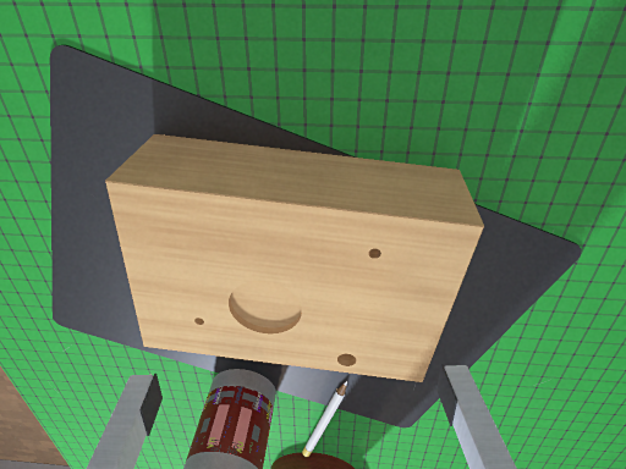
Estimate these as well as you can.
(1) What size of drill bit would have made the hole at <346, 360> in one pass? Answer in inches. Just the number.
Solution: 0.4
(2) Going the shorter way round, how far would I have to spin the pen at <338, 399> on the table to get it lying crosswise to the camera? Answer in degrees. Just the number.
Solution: 74
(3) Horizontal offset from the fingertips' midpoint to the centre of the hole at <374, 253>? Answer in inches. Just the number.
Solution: 1.4
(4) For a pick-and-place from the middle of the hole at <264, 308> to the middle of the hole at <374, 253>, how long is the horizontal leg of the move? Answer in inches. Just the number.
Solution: 2.6
